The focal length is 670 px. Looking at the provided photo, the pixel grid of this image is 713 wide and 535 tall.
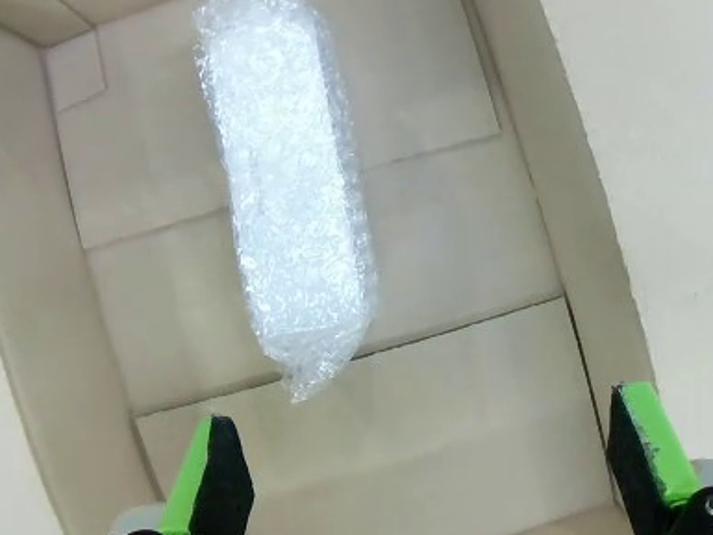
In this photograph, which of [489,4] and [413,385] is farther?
[413,385]

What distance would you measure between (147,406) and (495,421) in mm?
190

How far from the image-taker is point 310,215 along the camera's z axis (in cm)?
27.1

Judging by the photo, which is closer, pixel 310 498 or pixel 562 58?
pixel 562 58

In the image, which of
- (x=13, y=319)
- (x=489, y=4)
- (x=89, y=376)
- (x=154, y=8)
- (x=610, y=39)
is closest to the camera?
(x=610, y=39)

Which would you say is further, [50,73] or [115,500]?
[50,73]

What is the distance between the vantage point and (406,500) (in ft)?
1.15

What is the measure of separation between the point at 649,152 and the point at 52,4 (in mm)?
293

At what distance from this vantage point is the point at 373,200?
13.53 inches

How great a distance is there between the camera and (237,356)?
1.155 feet

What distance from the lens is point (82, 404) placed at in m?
0.31

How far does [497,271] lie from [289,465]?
0.498ft

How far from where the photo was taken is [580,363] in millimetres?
339

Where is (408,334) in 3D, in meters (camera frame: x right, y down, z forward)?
(0.027, 0.035, 0.346)

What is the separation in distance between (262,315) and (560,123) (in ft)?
0.48

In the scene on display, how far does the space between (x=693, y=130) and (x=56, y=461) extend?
0.984ft

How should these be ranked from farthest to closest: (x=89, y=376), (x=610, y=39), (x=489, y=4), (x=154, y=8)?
(x=154, y=8)
(x=89, y=376)
(x=489, y=4)
(x=610, y=39)

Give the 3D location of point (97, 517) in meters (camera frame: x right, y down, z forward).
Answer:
(-0.123, 0.120, 0.289)

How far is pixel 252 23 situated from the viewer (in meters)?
0.26

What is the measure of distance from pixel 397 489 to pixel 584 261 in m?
0.16

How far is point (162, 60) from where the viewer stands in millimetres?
348

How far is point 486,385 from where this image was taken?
13.50 inches

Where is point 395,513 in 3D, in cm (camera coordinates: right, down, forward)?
(2.0, 13.5, 35.0)
